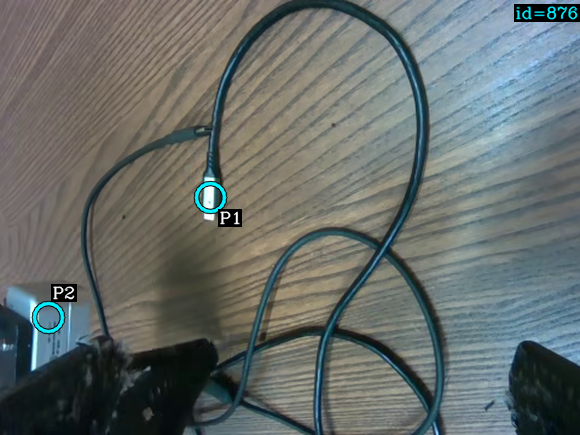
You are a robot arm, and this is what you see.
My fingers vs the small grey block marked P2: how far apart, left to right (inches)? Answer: 4.8 inches to the left
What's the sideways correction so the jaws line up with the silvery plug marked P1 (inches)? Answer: 2.8 inches to the left
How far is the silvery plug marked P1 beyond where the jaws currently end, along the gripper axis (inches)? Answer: 6.1 inches
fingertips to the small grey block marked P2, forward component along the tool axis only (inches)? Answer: 2.6 inches
